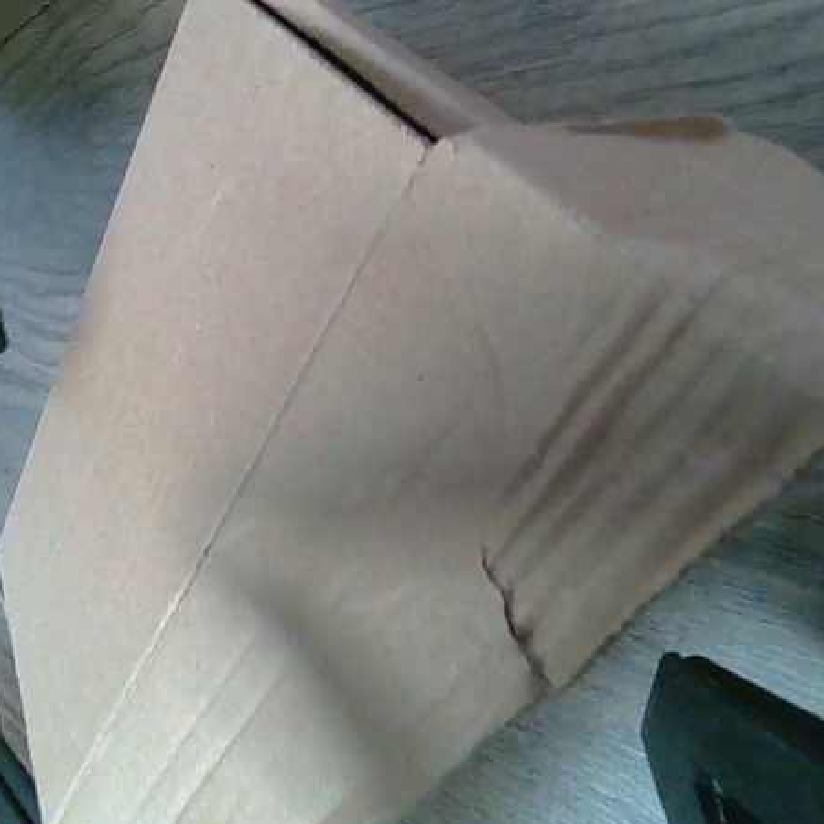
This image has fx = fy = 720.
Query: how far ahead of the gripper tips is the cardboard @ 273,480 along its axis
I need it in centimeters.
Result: 2.5
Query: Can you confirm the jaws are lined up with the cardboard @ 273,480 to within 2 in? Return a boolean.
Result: True
